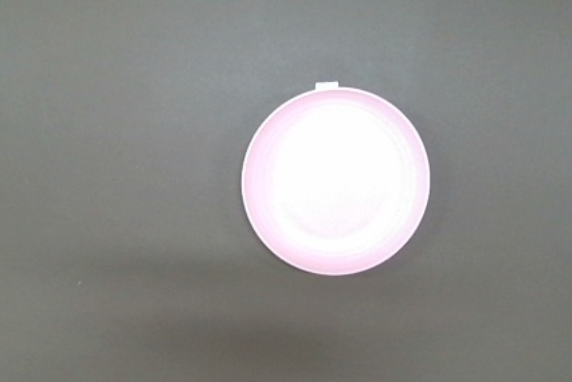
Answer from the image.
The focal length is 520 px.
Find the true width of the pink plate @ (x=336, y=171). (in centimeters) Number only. 19.7
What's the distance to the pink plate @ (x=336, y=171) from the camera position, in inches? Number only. 22.2
